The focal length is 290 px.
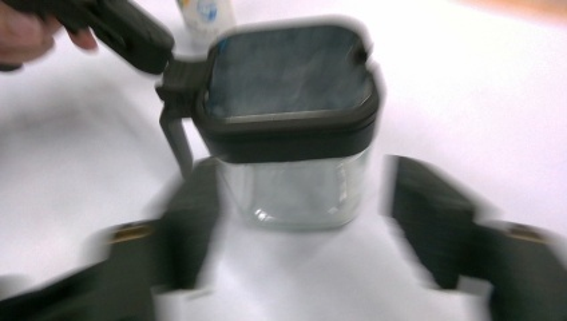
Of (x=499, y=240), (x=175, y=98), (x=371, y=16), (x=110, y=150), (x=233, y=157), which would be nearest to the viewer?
(x=499, y=240)

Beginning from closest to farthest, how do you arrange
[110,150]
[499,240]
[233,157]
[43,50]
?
1. [499,240]
2. [233,157]
3. [43,50]
4. [110,150]

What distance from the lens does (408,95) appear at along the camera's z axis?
23.3 centimetres

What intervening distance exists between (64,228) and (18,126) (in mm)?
147

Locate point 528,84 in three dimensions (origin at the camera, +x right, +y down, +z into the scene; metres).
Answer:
(0.192, -0.059, 0.226)

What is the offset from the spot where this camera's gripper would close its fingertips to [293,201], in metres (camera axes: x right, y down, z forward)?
(-0.002, 0.019, 0.070)

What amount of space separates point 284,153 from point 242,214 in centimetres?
7.7

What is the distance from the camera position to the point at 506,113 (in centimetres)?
21.0

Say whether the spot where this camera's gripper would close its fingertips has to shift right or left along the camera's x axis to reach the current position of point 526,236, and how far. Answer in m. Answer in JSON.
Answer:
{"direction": "right", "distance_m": 0.043}

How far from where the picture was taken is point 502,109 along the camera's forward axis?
213mm

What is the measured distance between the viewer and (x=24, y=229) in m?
0.193

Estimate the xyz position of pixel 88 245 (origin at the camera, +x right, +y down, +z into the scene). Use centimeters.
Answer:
(-12.1, 5.3, 17.9)

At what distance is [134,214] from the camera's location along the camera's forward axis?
0.190m

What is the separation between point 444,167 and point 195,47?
27.2 centimetres

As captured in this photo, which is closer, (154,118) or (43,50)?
(43,50)

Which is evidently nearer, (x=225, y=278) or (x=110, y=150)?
(x=225, y=278)

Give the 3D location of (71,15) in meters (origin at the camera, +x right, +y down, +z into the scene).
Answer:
(-0.111, -0.076, 0.152)

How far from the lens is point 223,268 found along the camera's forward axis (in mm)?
161

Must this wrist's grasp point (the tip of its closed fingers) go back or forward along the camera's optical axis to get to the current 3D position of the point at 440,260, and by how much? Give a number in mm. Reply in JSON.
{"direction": "back", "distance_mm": 41}

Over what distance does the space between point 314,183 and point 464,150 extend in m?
0.103

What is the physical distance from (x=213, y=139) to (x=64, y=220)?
0.149 metres

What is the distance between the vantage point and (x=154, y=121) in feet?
0.815

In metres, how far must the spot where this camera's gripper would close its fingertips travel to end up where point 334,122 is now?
0.024

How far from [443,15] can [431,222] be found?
320 mm

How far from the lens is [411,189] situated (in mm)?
78

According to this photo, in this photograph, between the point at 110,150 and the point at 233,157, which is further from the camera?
the point at 110,150

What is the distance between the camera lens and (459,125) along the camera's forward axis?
0.680ft
